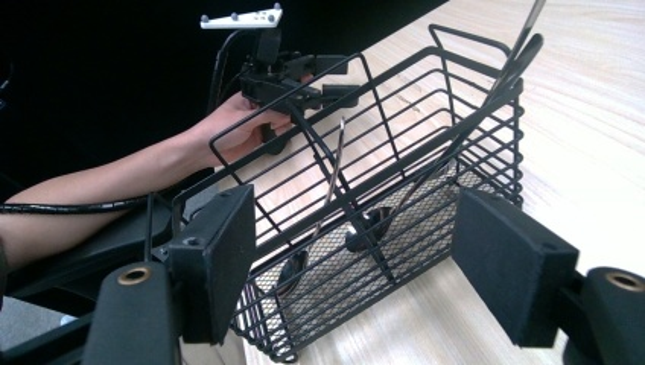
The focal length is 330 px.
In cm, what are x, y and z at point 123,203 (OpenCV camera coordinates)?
(-22.6, 2.4, 37.5)

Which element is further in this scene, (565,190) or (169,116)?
(169,116)

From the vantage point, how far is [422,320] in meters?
0.232

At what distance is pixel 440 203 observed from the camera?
0.286 m

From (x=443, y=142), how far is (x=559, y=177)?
167 millimetres

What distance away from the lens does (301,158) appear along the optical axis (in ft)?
1.351

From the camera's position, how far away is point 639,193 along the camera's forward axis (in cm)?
23.0

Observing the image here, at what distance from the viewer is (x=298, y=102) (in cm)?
33.3

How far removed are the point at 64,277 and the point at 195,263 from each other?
17.59 inches

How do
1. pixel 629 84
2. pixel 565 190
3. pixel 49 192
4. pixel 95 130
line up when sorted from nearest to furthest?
1. pixel 565 190
2. pixel 629 84
3. pixel 49 192
4. pixel 95 130

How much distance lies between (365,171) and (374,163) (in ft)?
0.096

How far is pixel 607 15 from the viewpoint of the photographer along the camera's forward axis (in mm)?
366

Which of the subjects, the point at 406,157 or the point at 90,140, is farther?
the point at 90,140

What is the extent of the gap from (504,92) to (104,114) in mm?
1170

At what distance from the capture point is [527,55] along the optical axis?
0.147 m

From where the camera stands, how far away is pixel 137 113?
1.060 meters

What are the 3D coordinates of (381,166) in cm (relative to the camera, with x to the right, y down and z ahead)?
(6.2, -1.6, 34.6)
